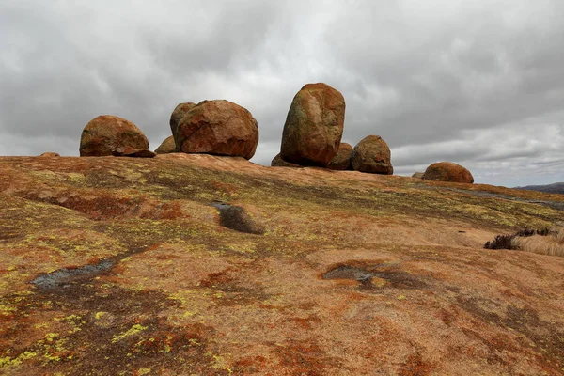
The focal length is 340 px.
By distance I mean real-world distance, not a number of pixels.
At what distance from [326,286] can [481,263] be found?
5.28 metres

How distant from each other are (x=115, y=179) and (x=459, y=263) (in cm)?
1839

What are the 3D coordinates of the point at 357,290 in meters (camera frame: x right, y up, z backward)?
(1.79, -2.43, -7.98)

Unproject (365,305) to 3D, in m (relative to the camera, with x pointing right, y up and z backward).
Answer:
(1.72, -2.42, -6.99)

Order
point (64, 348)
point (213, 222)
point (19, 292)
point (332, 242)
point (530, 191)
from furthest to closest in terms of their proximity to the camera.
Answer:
1. point (530, 191)
2. point (213, 222)
3. point (332, 242)
4. point (19, 292)
5. point (64, 348)

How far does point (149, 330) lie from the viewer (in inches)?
219

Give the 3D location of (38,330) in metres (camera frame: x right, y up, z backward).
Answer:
(-3.84, -2.24, -5.33)

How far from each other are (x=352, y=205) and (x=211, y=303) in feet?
55.6

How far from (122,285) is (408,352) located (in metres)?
5.91

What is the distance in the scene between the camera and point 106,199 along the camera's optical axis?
16.0m

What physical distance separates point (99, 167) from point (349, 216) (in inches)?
624

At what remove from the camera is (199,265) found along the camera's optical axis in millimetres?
9031

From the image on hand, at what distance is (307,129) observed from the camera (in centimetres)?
4038

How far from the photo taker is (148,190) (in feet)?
61.3

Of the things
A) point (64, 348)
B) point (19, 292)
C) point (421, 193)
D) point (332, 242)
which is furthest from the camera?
point (421, 193)

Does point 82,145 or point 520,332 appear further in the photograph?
point 82,145

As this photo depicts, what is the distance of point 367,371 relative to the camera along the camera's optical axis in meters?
4.93

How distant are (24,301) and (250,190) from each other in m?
16.7

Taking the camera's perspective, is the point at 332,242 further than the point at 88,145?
No

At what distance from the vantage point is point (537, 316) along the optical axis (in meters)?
7.58

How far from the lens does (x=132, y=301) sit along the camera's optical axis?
21.8 ft

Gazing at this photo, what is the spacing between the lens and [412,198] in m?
27.6

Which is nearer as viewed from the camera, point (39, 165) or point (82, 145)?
point (39, 165)
